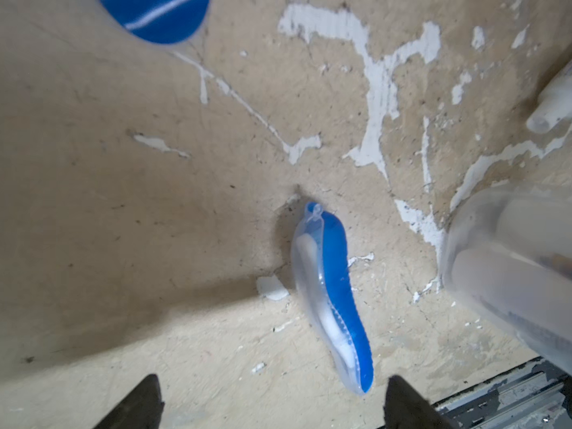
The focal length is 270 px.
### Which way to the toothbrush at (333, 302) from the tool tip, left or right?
right

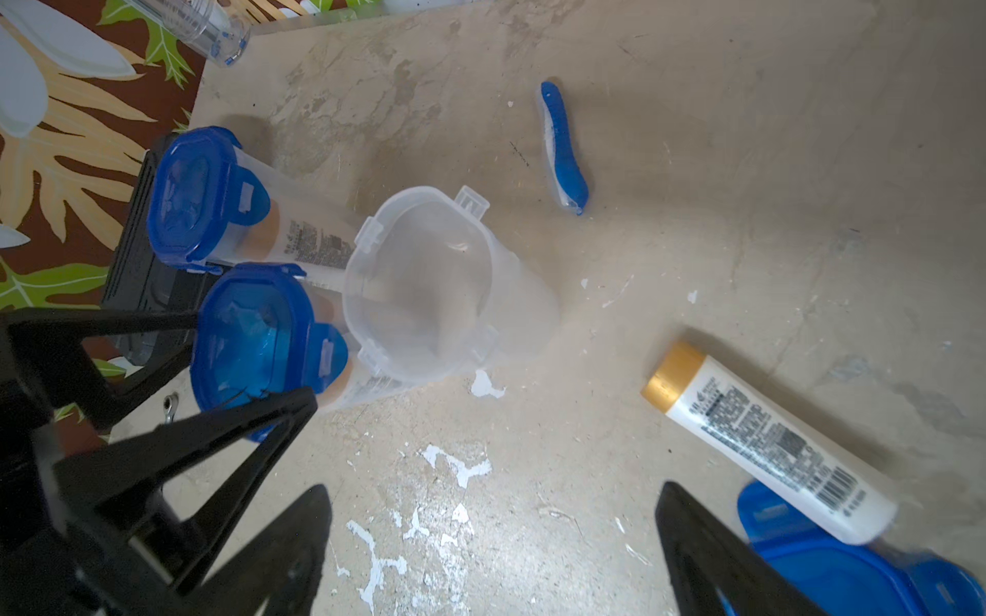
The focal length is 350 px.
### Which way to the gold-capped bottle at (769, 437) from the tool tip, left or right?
right

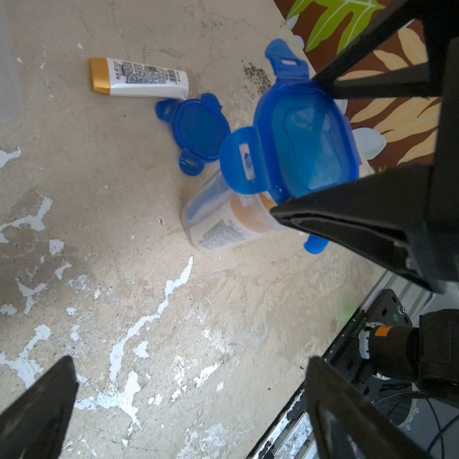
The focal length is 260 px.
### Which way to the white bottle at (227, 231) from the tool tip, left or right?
right

